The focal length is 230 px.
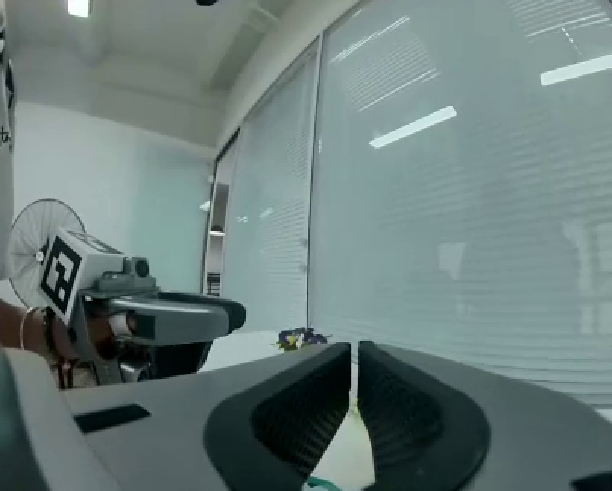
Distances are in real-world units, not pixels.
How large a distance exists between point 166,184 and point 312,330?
252.2 cm

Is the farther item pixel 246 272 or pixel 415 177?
pixel 246 272

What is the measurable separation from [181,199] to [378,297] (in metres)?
2.47

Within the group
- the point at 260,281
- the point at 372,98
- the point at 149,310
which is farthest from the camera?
the point at 260,281

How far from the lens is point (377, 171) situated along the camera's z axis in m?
0.63

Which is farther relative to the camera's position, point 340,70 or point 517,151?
point 340,70

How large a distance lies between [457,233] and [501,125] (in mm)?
266

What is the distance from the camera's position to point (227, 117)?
7.995 ft

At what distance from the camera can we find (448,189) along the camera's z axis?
45.2cm

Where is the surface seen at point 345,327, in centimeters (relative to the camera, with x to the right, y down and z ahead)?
(11.6, 25.5, 68.6)

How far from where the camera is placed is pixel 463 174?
0.42 meters

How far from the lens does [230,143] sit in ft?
7.44

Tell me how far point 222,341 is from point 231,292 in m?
0.74

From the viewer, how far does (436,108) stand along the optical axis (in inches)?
18.76

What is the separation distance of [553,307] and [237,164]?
6.542ft

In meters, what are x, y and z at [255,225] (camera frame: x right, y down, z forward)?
(-0.286, -0.110, 1.320)

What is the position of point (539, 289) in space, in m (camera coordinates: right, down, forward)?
(0.417, 0.090, 0.284)

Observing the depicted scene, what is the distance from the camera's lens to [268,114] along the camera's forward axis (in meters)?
1.47

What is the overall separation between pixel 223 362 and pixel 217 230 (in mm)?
2191

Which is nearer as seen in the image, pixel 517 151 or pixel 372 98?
pixel 517 151

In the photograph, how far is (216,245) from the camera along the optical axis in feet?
8.61

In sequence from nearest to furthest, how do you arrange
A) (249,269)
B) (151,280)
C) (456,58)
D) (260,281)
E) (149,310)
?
1. (149,310)
2. (151,280)
3. (456,58)
4. (260,281)
5. (249,269)

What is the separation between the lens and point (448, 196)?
0.45 m
